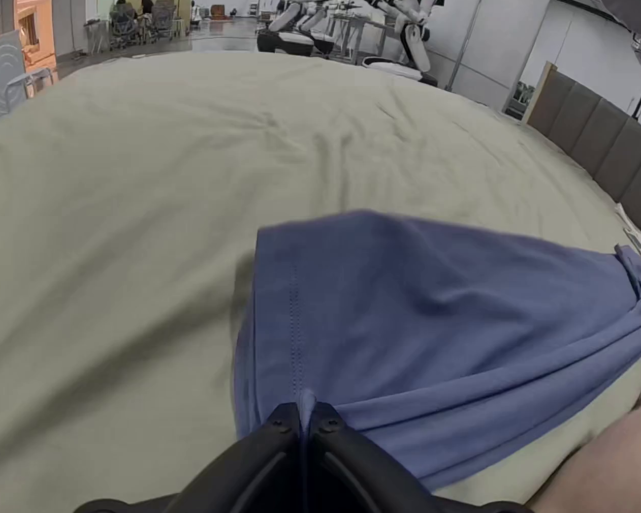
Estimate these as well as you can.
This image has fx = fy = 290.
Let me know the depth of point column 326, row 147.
The depth is 28.0 cm.
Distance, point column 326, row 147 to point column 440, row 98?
The distance is about 69.7 cm.
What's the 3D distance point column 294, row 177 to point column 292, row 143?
Straight line: 6.8 cm.
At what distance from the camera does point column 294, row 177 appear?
That's 22.7 cm.
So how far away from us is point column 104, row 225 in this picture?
Point column 104, row 225 sits about 15.4 cm away.
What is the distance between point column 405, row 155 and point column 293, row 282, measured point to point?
It comes to 22.5 cm.
